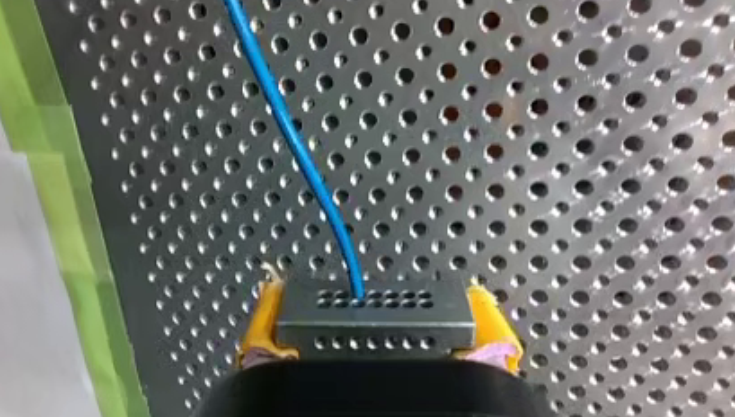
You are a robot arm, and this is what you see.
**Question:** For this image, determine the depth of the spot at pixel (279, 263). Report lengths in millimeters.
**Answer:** 315 millimeters.

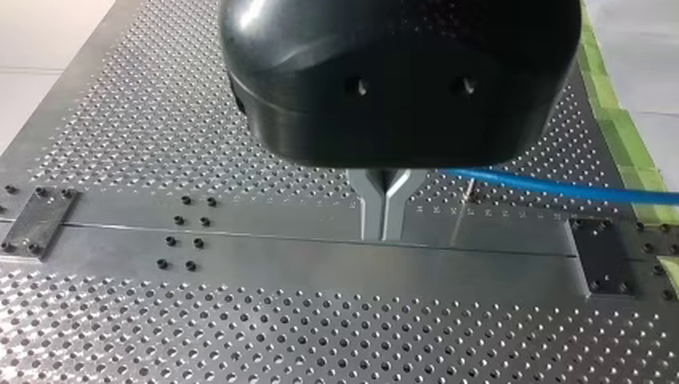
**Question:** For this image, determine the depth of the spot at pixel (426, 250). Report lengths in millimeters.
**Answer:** 538 millimeters.

